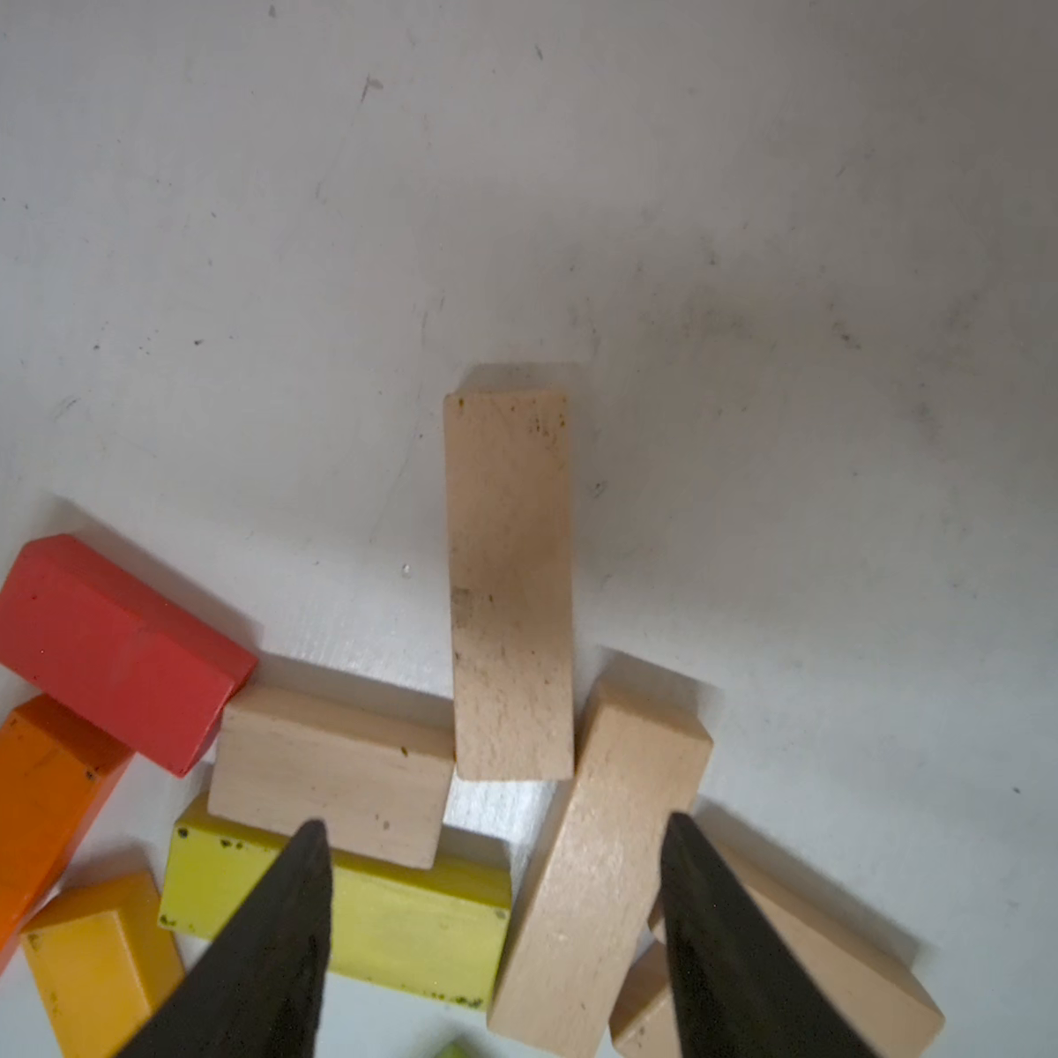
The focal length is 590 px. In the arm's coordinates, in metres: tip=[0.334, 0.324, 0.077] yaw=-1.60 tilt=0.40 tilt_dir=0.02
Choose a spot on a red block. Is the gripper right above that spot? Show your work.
Red block: at (116, 650)
Going straight down, the gripper lands at: (484, 716)
Gap right in the image ≈ -0.092 m
Gap up in the image ≈ 0.016 m
Image right, in the arm's axes = (cos(yaw), sin(yaw)) = (cos(-1.60), sin(-1.60)) = (-0.029, -1.000)
Image up, in the arm's axes = (-sin(yaw), cos(yaw)) = (1.000, -0.029)
Move = gap right × image right + gap up × image up = -0.092 × (-0.029, -1.000) + 0.016 × (1.000, -0.029) = (0.019, 0.092) m
Goal = tip + move = (0.334, 0.324) + (0.019, 0.092) = (0.353, 0.416) m
Distance to move = √(0.019² + 0.092²) = 0.094 m
Lined up (within 0.02 m)? 0.094 ≥ 0.02, so no
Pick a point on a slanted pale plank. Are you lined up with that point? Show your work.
Slanted pale plank: at (601, 861)
Going straight down, the gripper lands at: (484, 716)
Gap right in the image ≈ 0.031 m
Gap up in the image ≈ -0.038 m
Image right, in the arm's axes = (cos(yaw), sin(yaw)) = (cos(-1.60), sin(-1.60)) = (-0.029, -1.000)
Image up, in the arm's axes = (-sin(yaw), cos(yaw)) = (1.000, -0.029)
Move = gap right × image right + gap up × image up = 0.031 × (-0.029, -1.000) + (-0.038) × (1.000, -0.029) = (-0.039, -0.030) m
Goal = tip + move = (0.334, 0.324) + (-0.039, -0.030) = (0.295, 0.294) m
Distance to move = √((-0.039)² + (-0.030)²) = 0.049 m
Lined up (within 0.02 m)? 0.049 ≥ 0.02, so no
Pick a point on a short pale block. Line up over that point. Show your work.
Short pale block: at (332, 778)
Going straight down, the gripper lands at: (484, 716)
Gap right in the image ≈ -0.040 m
Gap up in the image ≈ -0.016 m
Image right, in the arm's axes = (cos(yaw), sin(yaw)) = (cos(-1.60), sin(-1.60)) = (-0.029, -1.000)
Image up, in the arm's axes = (-sin(yaw), cos(yaw)) = (1.000, -0.029)
Move = gap right × image right + gap up × image up = -0.040 × (-0.029, -1.000) + (-0.016) × (1.000, -0.029) = (-0.015, 0.040) m
Goal = tip + move = (0.334, 0.324) + (-0.015, 0.040) = (0.319, 0.364) m
Distance to move = √((-0.015)² + 0.040²) = 0.043 m
Lined up to begin with (within 0.02 m)? 0.043 ≥ 0.02, so no
